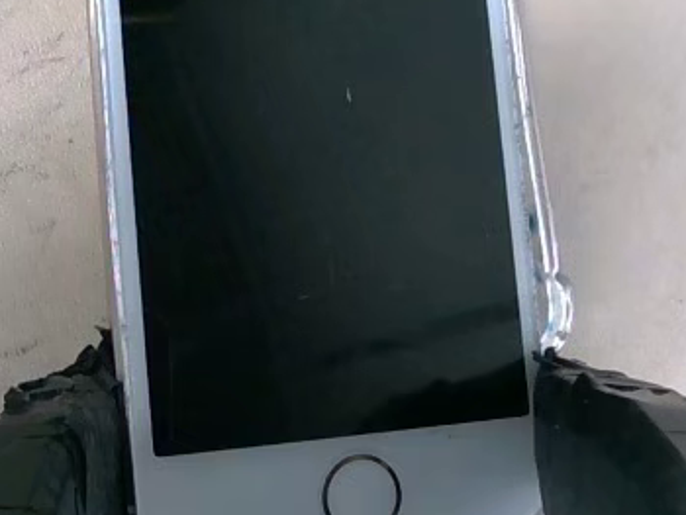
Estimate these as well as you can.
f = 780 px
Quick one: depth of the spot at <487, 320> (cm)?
Around 10.4 centimetres
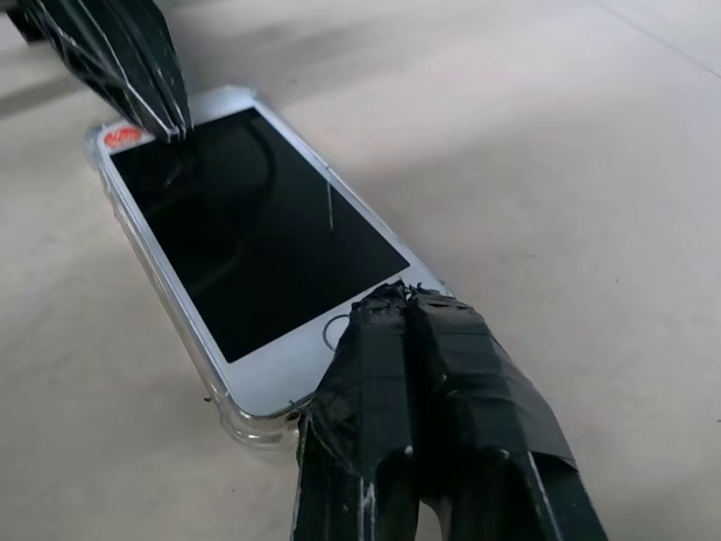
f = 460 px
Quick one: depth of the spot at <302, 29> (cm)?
Around 18.9 centimetres
